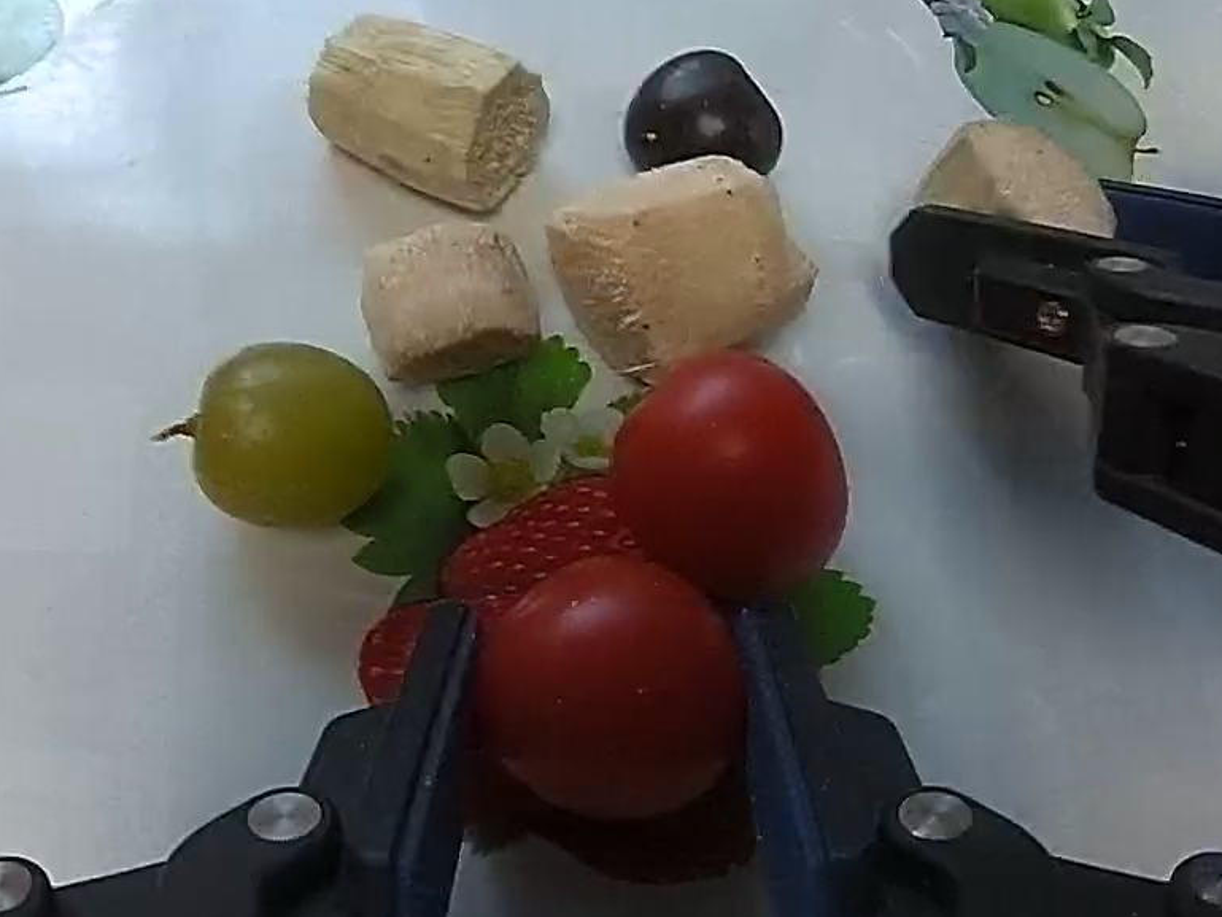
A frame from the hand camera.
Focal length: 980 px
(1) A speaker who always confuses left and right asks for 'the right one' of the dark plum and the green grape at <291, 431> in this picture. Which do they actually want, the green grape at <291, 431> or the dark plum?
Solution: the green grape
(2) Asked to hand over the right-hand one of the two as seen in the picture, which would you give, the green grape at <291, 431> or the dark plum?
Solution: the dark plum
